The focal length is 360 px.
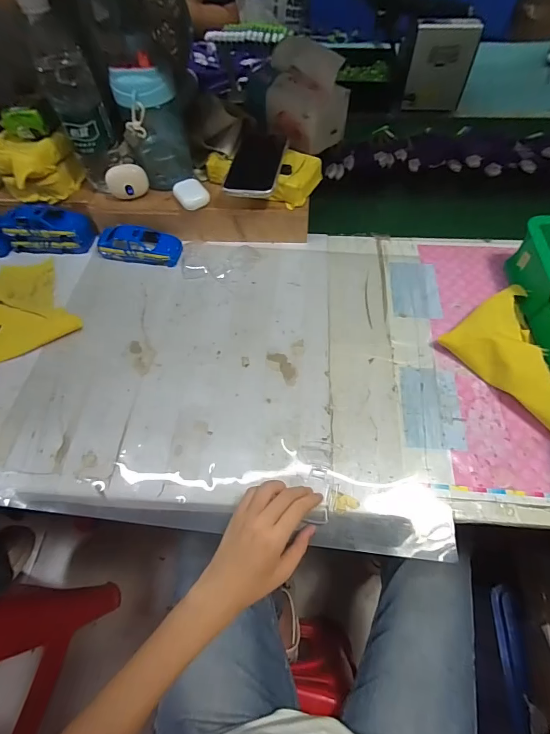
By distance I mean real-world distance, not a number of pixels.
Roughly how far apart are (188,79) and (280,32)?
19.13 inches

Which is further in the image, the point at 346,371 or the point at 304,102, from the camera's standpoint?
the point at 304,102

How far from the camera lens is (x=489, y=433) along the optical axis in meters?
0.419

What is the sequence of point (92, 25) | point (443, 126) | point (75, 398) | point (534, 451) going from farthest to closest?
point (443, 126), point (92, 25), point (75, 398), point (534, 451)

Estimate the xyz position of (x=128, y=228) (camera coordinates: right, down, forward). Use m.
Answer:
(-0.232, -0.220, 0.571)

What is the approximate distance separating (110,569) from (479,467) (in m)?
1.065

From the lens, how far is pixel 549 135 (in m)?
0.720

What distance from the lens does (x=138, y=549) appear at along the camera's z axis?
108.0 centimetres

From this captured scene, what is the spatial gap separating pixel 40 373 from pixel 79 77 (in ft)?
1.323

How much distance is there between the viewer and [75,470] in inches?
16.20

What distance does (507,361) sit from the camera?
42.1 cm

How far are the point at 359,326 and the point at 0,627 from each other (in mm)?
1017

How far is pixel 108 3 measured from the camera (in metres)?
0.552

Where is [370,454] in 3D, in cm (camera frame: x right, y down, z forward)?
(11.1, 10.1, 41.3)

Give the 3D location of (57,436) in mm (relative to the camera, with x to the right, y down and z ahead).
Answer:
(-262, 83, 431)

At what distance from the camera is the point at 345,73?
0.898m

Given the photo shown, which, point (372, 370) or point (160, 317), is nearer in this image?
point (372, 370)

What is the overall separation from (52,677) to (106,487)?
69.5 centimetres

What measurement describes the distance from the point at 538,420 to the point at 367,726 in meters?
0.436

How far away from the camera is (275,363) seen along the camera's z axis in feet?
1.569

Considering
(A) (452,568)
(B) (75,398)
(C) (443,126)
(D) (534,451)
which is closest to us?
(D) (534,451)

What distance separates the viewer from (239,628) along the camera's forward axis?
49.1 cm
